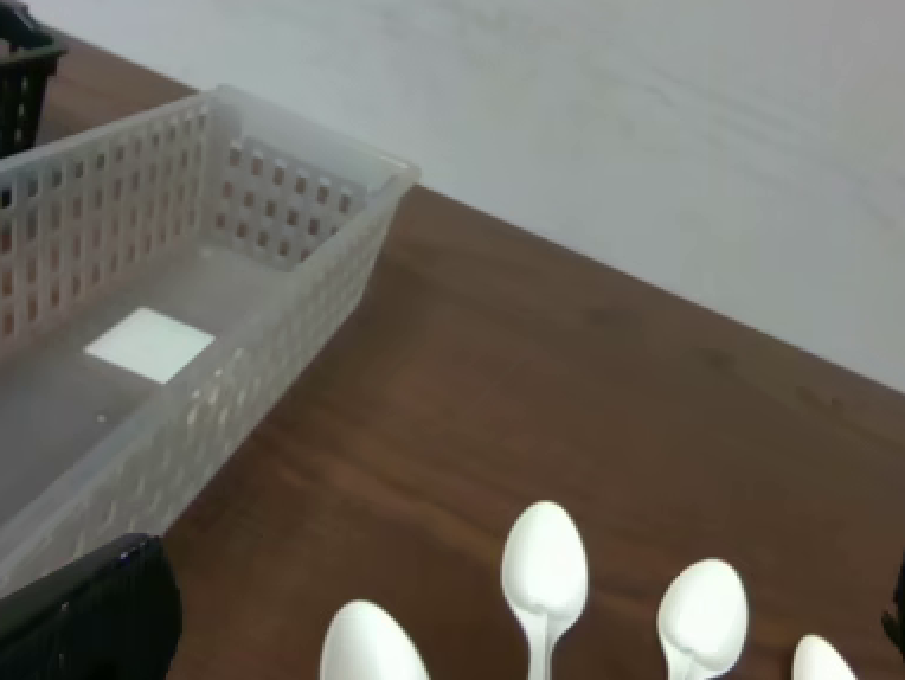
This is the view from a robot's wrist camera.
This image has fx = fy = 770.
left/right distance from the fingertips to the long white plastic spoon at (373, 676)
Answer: 0.050 m to the left
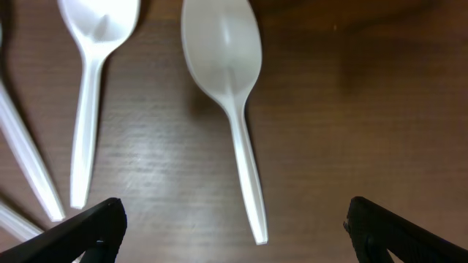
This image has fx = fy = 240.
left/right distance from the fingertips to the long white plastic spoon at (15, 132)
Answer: 0.131 m to the left
